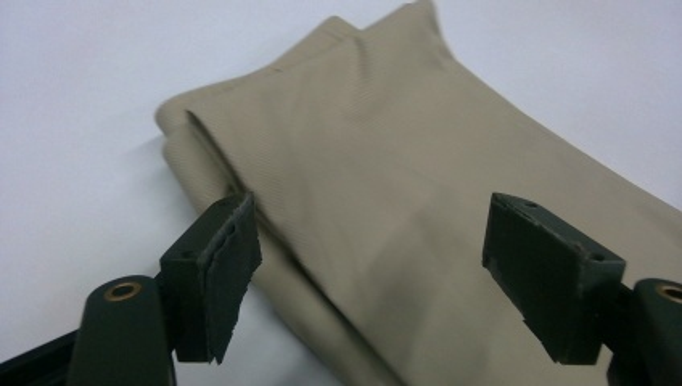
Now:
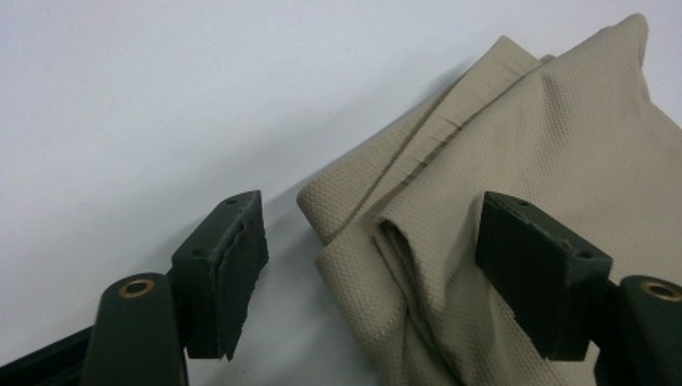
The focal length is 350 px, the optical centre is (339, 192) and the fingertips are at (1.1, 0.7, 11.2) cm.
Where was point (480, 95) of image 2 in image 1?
[309, 54]
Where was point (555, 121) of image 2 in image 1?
[368, 68]
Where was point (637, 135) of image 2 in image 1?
[442, 80]
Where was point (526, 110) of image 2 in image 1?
[344, 61]
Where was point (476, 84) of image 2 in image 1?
[308, 47]
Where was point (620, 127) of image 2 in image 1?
[426, 74]
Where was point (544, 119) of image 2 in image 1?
[358, 68]
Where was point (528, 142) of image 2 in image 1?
[347, 84]
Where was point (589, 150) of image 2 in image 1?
[399, 89]
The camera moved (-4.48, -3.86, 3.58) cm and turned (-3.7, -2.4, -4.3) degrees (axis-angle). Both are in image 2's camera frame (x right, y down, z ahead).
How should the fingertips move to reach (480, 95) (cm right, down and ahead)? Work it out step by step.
Match in image 1: (309, 54)
Lens distortion: small
Corrected for the turn = (309, 54) rotated by (3.7, 2.4, 4.3) degrees = (335, 26)
Parallax in x = 335 − 480 = -145 px
Pixels from centre = 335 − 339 = -4 px
Depth = (focal length × move right − pixels from centre × move ahead) ÷ parallax = (350 × (-4.48) − (-4) × 3.58) ÷ (-145) = (-1568 − (-14.32)) ÷ (-145) = -1553.68 ÷ (-145) = 10.7 cm
Right of the camera = (x − centre x) × depth ÷ focal length = (480 − 339) × 10.7 ÷ 350 = 4.3 cm
Down from the camera = (y − centre y) × depth ÷ focal length = (95 − 192) × 10.7 ÷ 350 = -3.0 cm
Offset = (right, down, depth) − fingertips = (4.3, -3.0, 10.7) − (1.1, 0.7, 11.2) = (3.2, -3.7, -0.5) cm
Between the fingers? no
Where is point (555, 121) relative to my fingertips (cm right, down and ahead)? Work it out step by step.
Match in image 1: (368, 68)
Lens distortion: small
Corrected for the turn = (368, 68) rotated by (3.7, 2.4, 4.3) degrees = (394, 44)
Parallax in x = 394 − 555 = -161 px
Pixels from centre = 394 − 339 = 55 px
Depth = (focal length × move right − pixels from centre × move ahead) ÷ parallax = (350 × (-4.48) − 55 × 3.58) ÷ (-161) = (-1568 − 196.9) ÷ (-161) = -1764.9 ÷ (-161) = 11.0 cm
Right of the camera = (x − centre x) × depth ÷ focal length = (555 − 339) × 11.0 ÷ 350 = 6.8 cm
Down from the camera = (y − centre y) × depth ÷ focal length = (121 − 192) × 11.0 ÷ 350 = -2.2 cm
Offset = (right, down, depth) − fingertips = (6.8, -2.2, 11.0) − (1.1, 0.7, 11.2) = (5.7, -2.9, -0.2) cm
Between the fingers? no
